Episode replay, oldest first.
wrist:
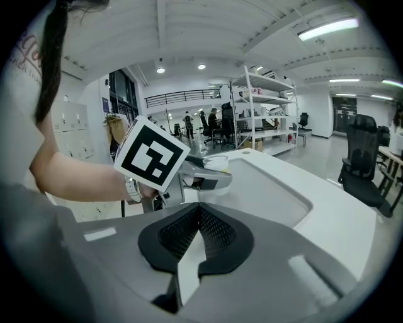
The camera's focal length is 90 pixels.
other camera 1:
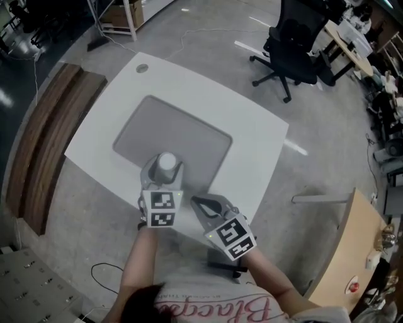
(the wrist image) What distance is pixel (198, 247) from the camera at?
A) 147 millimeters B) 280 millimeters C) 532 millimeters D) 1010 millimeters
A
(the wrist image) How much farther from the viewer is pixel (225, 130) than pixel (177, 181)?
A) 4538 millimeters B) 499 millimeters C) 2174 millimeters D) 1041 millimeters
C
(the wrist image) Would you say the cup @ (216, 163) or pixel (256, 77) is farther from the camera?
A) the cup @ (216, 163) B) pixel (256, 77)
B
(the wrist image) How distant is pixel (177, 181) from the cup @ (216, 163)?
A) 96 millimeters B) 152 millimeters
A
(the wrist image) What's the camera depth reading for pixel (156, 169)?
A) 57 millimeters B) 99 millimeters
B
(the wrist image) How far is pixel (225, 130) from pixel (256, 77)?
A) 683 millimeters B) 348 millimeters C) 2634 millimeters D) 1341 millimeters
D
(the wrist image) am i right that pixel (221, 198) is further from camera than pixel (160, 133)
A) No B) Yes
B
